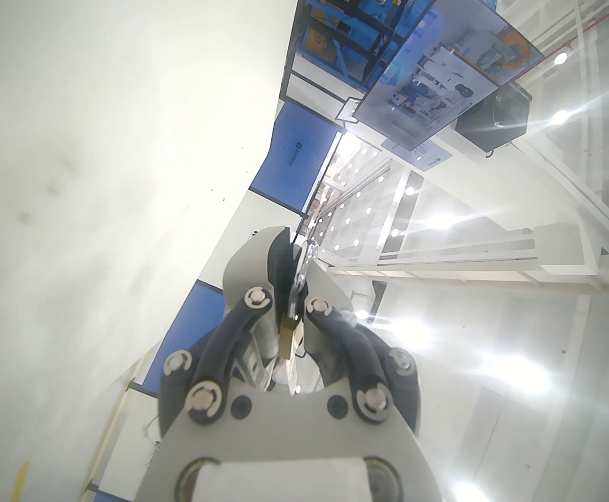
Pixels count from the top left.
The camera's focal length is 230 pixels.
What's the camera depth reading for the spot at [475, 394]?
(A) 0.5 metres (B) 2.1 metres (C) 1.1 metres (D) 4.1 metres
(D) 4.1 metres
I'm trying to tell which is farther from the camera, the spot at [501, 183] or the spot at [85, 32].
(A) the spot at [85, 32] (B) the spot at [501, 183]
(B) the spot at [501, 183]
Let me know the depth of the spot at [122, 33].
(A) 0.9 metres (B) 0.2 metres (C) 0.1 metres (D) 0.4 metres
(C) 0.1 metres
